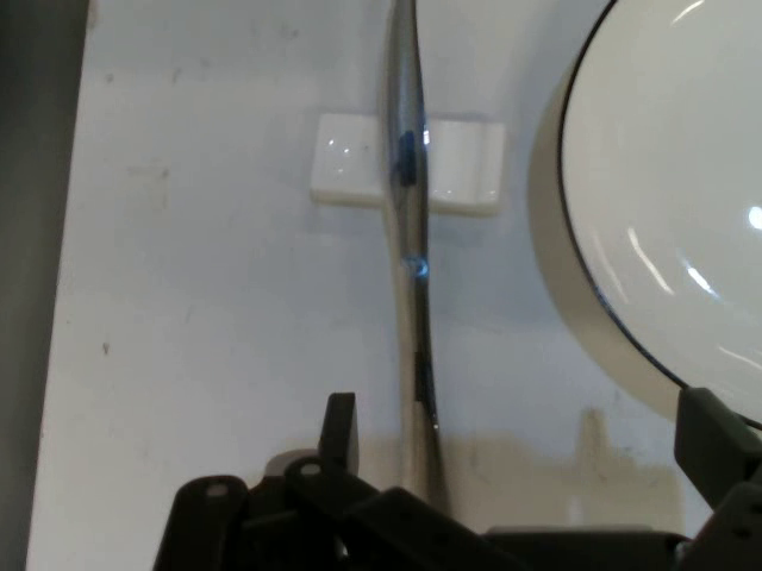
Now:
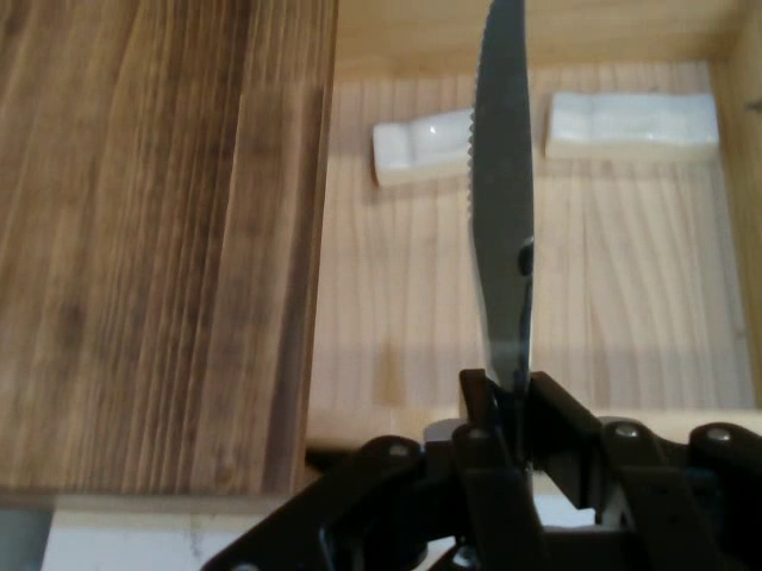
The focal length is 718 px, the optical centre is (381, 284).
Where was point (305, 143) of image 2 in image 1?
out of view
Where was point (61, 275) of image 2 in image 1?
out of view
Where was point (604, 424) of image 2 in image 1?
on the gripper
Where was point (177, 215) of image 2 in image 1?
out of view
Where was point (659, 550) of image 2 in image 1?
on the gripper
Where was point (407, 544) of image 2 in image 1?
moved
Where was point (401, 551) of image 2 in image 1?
moved
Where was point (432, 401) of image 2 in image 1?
out of view
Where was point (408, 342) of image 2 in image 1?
out of view
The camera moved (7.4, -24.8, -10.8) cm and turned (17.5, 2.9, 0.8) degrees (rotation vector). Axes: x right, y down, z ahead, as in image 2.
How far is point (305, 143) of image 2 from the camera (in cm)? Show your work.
Same point in image 1: out of view, so can't triangulate
Estimated depth ≈ 39.3 cm
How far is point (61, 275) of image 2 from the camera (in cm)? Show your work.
Same point in image 1: out of view, so can't triangulate
Estimated depth ≈ 38.1 cm
